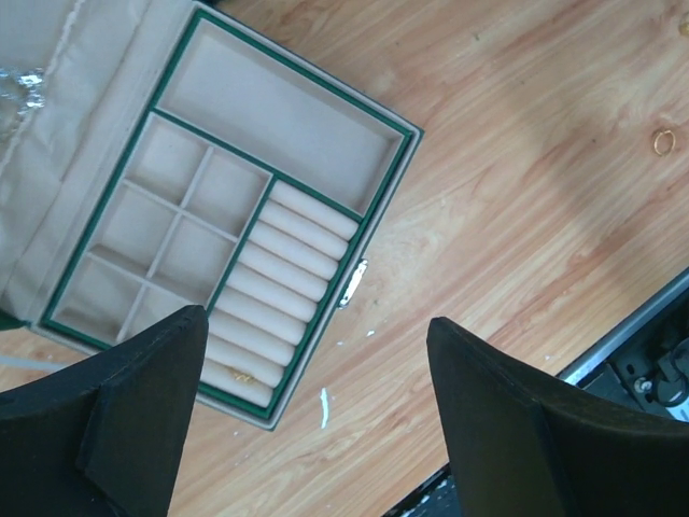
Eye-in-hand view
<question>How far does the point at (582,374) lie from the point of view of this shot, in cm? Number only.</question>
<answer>42.9</answer>
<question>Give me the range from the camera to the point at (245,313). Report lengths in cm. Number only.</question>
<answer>30.4</answer>
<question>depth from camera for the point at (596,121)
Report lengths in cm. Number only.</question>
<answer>41.0</answer>
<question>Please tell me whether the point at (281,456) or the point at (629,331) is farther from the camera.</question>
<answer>point at (629,331)</answer>
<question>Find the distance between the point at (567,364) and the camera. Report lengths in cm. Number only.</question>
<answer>42.3</answer>
